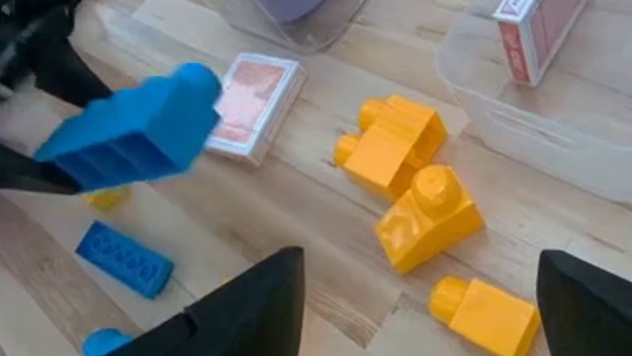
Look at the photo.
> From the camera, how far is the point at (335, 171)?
40.5 cm
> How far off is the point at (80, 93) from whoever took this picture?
36.5 cm
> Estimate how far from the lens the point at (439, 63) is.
40.5 cm
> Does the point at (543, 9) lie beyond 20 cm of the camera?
yes
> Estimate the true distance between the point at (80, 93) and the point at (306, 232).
17.6 cm
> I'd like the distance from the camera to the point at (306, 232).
39.2 cm
